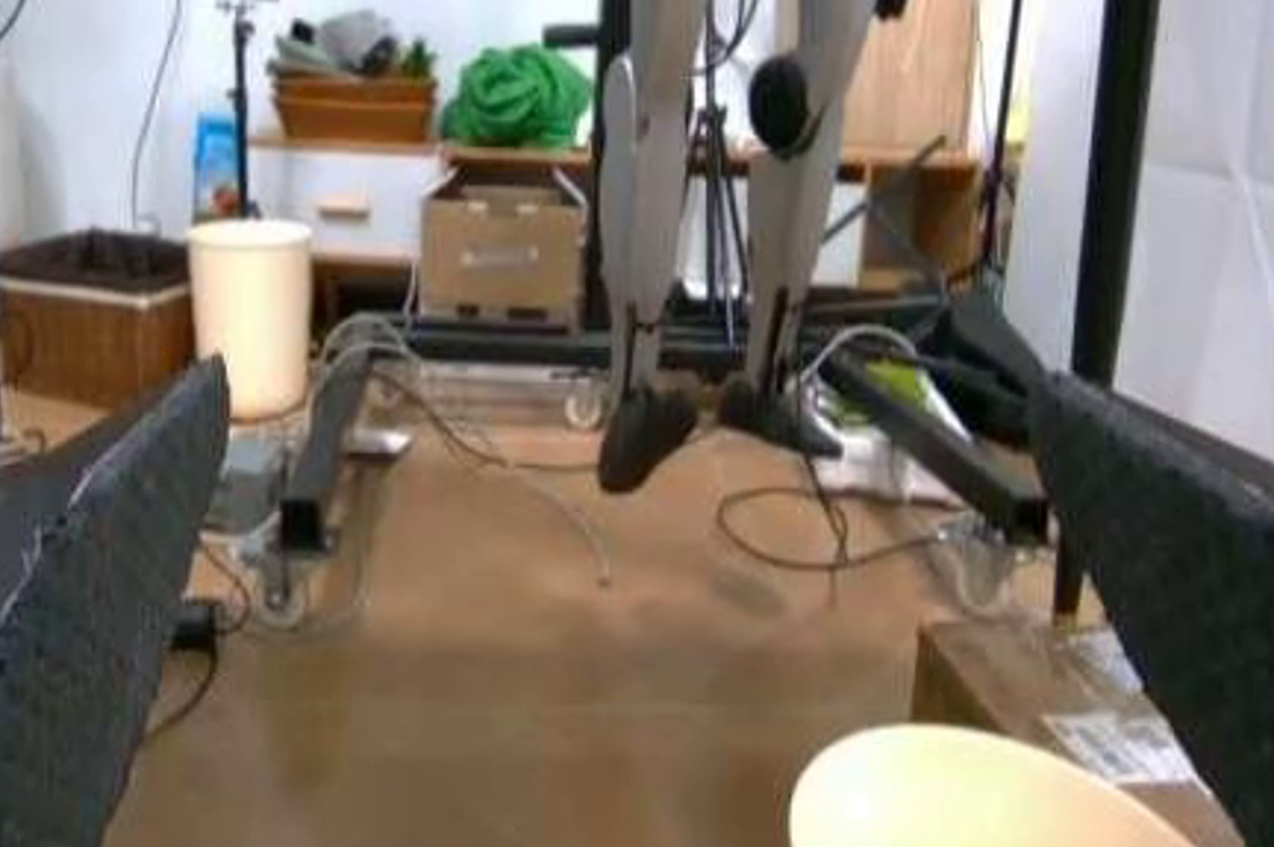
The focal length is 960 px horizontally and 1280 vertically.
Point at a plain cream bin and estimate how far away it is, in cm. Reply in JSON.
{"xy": [248, 260], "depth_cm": 180.3}
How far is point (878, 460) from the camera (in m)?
1.686
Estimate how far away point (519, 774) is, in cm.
101.1
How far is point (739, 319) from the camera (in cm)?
215.9
